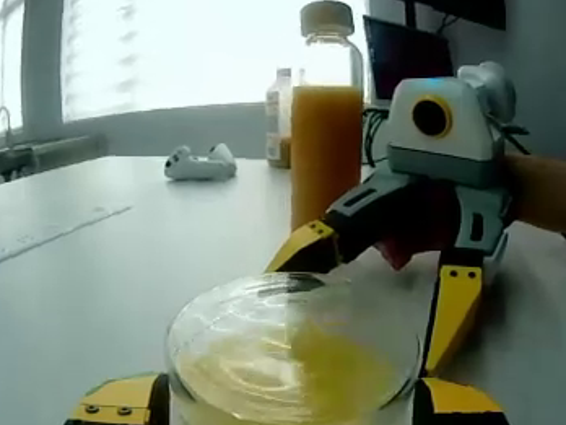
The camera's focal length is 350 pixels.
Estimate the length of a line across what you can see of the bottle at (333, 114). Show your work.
Actual span ≈ 6.1 cm
Edge pixels: (291, 114), (360, 114)
Apparent span = 360 - 291 = 69 px
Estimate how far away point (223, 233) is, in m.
0.36
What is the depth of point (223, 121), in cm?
141.1
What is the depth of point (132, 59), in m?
1.51
